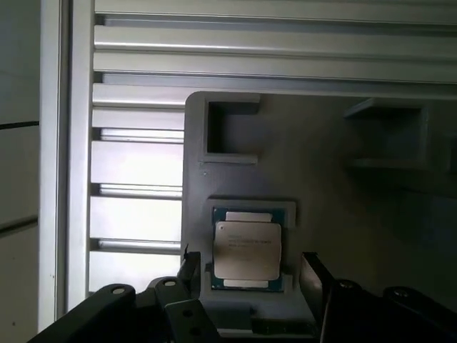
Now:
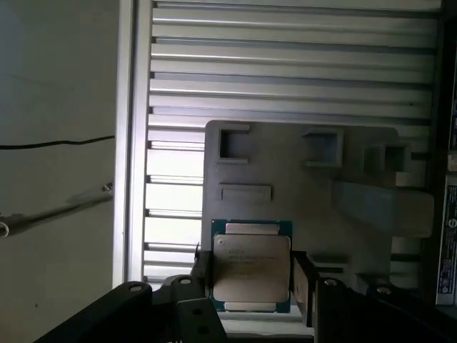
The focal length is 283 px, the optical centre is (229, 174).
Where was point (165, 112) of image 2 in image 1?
[121, 81]
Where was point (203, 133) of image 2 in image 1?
[182, 115]
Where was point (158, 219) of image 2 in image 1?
[111, 255]
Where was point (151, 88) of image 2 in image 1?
[97, 42]
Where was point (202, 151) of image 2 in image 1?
[181, 144]
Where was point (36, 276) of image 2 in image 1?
[11, 293]
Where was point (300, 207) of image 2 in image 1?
[344, 235]
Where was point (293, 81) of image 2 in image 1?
[329, 28]
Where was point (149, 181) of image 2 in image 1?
[96, 192]
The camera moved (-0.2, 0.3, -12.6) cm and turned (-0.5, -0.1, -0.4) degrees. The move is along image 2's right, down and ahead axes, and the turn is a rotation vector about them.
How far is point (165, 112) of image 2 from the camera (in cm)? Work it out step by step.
Match in image 1: (121, 81)
Lens distortion: small
With the camera's turn undone = (121, 81) rotated by (0.5, 0.1, 0.4) degrees = (122, 78)
Parallax in x = 122 - 165 = -43 px
Pixels from centre = 122 - 229 = -107 px
Depth = (focal length * move right - pixels from centre * move ahead) / parallax = (283 * (-0.2) - (-107) * (-12.6)) / (-43) = (-56.6 - 1348.2) / (-43) = -1404.8 / (-43) = 32.7 cm
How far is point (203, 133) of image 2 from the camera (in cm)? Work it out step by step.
Match in image 1: (182, 115)
Lens distortion: small
With the camera's turn undone = (182, 115) rotated by (0.5, 0.1, 0.4) degrees = (183, 112)
Parallax in y = 112 - 133 = -21 px
Pixels from centre = 112 - 174 = -62 px
Depth = (focal length * move down - pixels from centre * move ahead) / parallax = (283 * 0.3 - (-62) * (-12.6)) / (-21) = (84.9 - 781.2) / (-21) = -696.3 / (-21) = 33.2 cm
